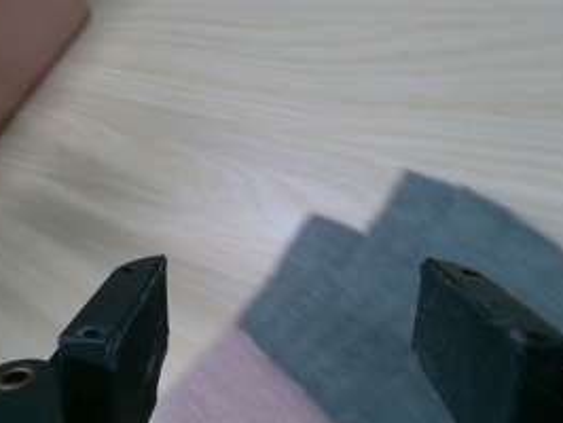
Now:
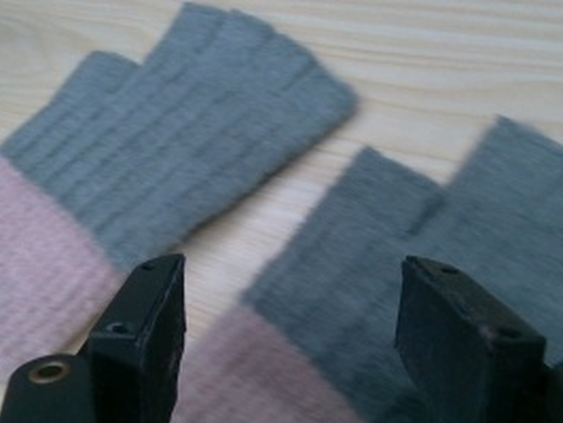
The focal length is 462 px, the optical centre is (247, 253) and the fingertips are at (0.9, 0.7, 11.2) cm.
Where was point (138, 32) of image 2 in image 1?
[354, 192]
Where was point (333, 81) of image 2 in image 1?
out of view
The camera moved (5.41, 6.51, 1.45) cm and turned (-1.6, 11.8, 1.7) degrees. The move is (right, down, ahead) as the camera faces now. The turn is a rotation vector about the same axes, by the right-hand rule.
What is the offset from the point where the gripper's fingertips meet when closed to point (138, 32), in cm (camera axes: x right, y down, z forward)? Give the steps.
Same point in image 1: (354, 192)
Lens distortion: small
Without the rotation = (354, 192) rotated by (1.6, -11.8, -1.7) degrees = (255, 179)
Parallax in y = 179 - 32 = 147 px
Pixels from centre = 179 - 253 = -74 px
Depth = (focal length × move down - pixels from centre × move ahead) / parallax = (462 × 6.51 - (-74) × 1.45) / 147 = (3007.62 - (-107.3)) / 147 = 3114.92 / 147 = 21.2 cm
Right of the camera = (x - centre x) × depth / focal length = (138 - 247) × 21.2 / 462 = -5.0 cm
Down from the camera = (y - centre y) × depth / focal length = (32 - 253) × 21.2 / 462 = -10.1 cm
Offset = (right, down, depth) - fingertips = (-5.0, -10.1, 21.2) - (0.9, 0.7, 11.2) = (-5.9, -10.8, 10.0) cm
Between the fingers? no
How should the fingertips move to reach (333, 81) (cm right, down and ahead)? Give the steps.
Same point in image 1: out of view, so can't triangulate
Depth by eye ≈ 16.3 cm
Right of the camera = (x - centre x) × depth / focal length = (333 - 247) × 16.3 / 462 = 3.0 cm
Down from the camera = (y - centre y) × depth / focal length = (81 - 253) × 16.3 / 462 = -6.1 cm
Offset = (right, down, depth) - fingertips = (3.0, -6.1, 16.3) - (0.9, 0.7, 11.2) = (2.1, -6.8, 5.1) cm
Between the fingers? no
